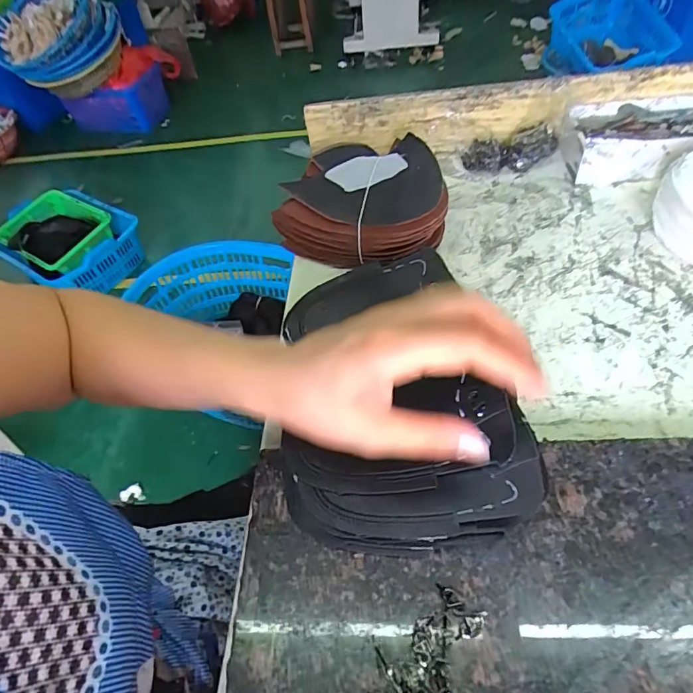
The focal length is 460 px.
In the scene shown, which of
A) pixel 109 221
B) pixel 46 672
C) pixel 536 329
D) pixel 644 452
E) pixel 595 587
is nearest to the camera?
pixel 46 672

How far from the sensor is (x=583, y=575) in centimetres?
29.7

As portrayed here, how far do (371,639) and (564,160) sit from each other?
0.600 metres

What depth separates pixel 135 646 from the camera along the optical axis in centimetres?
28.6

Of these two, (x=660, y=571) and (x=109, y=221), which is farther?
(x=109, y=221)

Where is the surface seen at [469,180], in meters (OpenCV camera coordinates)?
(0.166, -0.223, 0.613)

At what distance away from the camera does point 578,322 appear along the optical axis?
1.466 ft

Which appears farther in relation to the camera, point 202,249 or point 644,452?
point 202,249

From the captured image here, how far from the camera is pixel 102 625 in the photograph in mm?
226

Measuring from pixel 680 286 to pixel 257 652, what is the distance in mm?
501

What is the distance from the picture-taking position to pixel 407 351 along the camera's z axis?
22.0cm

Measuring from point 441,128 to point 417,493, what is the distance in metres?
0.527

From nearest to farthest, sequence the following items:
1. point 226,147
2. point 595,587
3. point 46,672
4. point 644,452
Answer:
point 46,672, point 595,587, point 644,452, point 226,147

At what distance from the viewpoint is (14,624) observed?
192mm

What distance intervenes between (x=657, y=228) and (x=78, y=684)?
2.059 ft

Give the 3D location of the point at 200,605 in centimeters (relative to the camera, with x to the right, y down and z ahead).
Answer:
(-12.6, 22.4, 39.5)

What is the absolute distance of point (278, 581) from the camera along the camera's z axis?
1.030ft

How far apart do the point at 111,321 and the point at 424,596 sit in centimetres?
28.3

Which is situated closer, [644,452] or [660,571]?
[660,571]

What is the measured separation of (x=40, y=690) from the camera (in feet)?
0.641

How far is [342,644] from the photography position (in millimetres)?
288

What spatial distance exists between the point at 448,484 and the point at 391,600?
0.084 meters

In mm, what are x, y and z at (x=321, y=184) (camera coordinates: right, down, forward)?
(-30, -192, 541)
